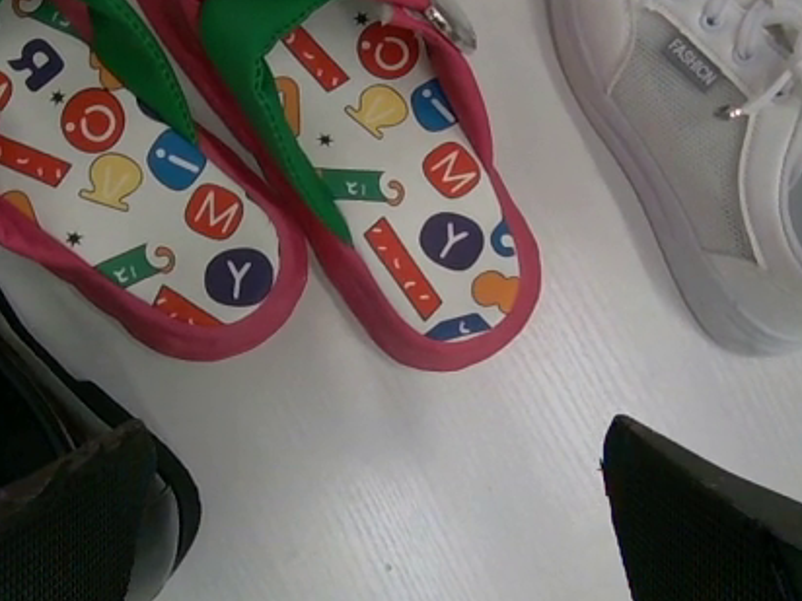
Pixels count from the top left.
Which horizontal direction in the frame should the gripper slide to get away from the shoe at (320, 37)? right
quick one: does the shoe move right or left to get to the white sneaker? right
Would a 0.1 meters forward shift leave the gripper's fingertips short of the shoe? Yes
